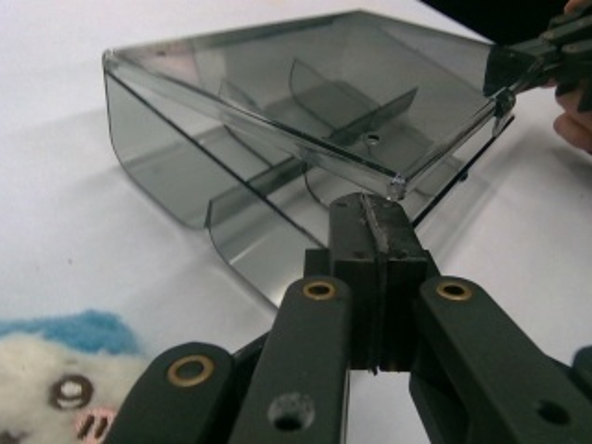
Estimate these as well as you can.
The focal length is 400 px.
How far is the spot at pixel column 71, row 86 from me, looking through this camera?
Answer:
It's 21.3 centimeters away.
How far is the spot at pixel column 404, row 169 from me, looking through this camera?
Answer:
It's 11.6 centimeters away.
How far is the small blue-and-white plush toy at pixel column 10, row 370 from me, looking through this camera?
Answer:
It's 9.0 centimeters away.
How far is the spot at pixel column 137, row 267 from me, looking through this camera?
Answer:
It's 15.2 centimeters away.
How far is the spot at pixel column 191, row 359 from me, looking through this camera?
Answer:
It's 6.2 centimeters away.
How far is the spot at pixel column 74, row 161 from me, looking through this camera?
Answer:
It's 17.9 centimeters away.
